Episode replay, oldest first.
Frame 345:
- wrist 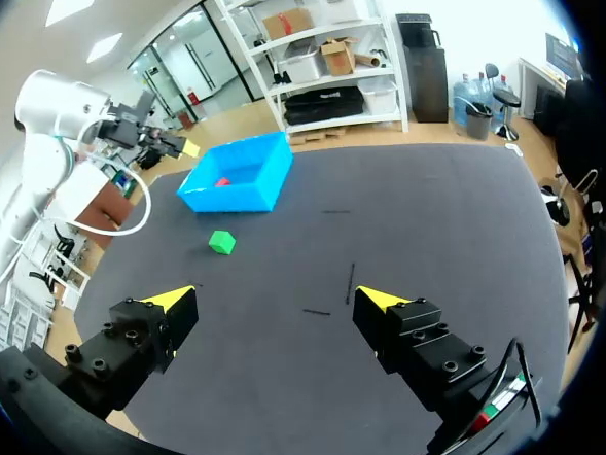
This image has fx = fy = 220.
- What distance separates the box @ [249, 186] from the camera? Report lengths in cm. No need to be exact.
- About 35 cm.
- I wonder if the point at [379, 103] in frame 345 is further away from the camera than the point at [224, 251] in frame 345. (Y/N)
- Y
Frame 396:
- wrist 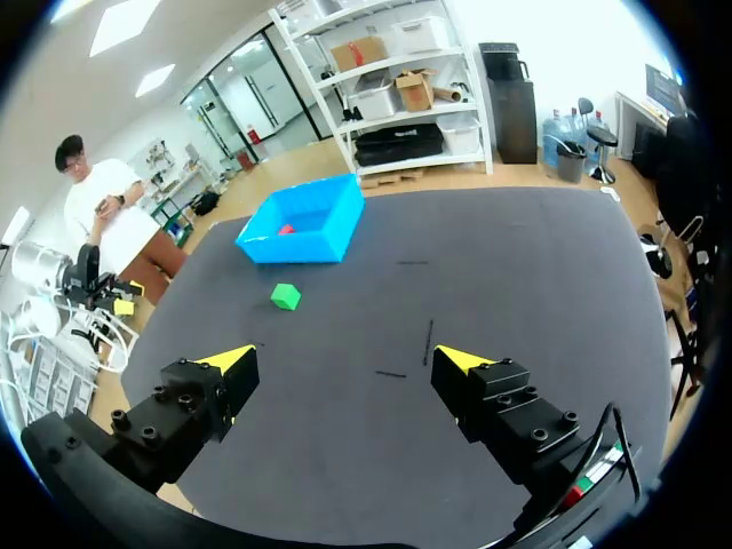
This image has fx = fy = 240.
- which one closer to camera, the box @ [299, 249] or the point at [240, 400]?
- Going with the point at [240, 400].
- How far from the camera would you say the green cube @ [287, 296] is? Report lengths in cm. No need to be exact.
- Estimated at 36 cm.
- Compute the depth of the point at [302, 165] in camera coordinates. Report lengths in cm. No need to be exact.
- Roughly 287 cm.
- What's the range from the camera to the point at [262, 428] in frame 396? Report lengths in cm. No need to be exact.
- About 26 cm.
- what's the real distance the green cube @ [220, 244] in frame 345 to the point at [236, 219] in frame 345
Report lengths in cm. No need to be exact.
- approx 8 cm
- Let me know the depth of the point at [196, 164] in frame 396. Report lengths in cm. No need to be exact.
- Around 352 cm.
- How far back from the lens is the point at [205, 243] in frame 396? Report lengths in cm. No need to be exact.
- About 73 cm.
